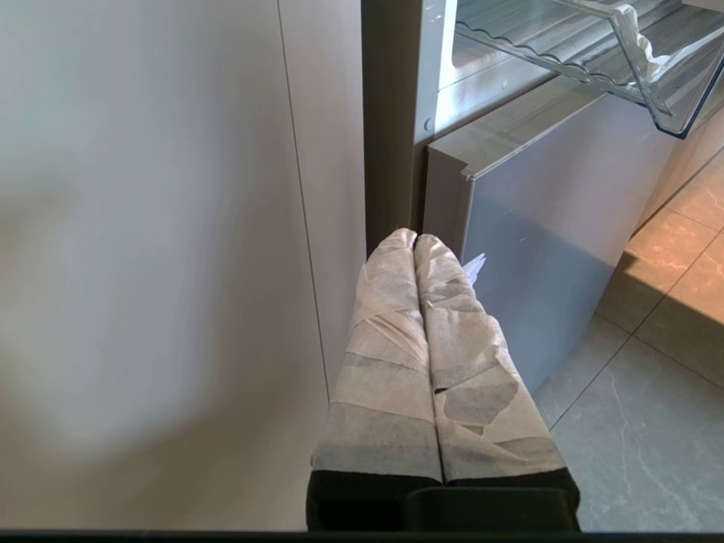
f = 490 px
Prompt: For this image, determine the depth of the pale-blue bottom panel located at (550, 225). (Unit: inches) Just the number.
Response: 22.3

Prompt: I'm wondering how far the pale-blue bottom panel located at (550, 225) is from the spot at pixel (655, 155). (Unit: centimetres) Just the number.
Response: 34.5

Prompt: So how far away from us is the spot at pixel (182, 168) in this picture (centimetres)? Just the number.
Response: 29.2

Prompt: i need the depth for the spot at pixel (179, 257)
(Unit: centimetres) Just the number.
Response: 32.4

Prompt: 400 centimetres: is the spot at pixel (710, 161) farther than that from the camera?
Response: No.

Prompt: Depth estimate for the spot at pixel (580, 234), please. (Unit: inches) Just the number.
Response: 26.8

